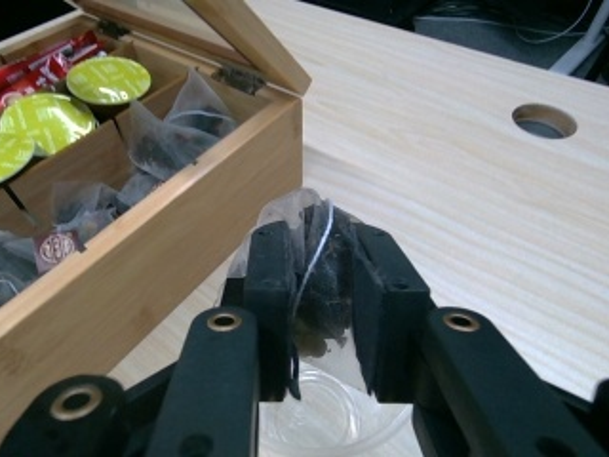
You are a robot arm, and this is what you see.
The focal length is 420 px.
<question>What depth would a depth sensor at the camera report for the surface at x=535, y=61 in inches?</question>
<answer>About 64.6 inches.</answer>
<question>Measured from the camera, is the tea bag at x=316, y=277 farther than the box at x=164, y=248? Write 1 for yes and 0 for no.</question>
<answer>0</answer>
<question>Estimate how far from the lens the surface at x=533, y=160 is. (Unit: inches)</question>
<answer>About 12.8 inches.</answer>
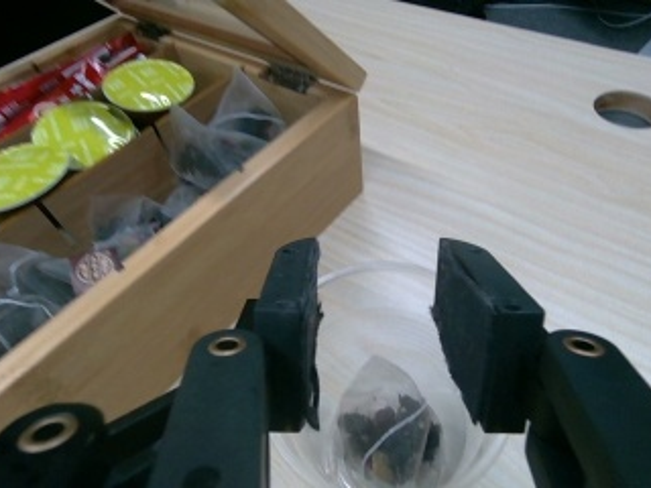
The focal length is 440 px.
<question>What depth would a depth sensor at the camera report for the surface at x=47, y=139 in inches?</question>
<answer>About 9.9 inches.</answer>
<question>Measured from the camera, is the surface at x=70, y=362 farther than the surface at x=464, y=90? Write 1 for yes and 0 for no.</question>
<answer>0</answer>
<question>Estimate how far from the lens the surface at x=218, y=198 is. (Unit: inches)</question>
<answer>About 7.9 inches.</answer>
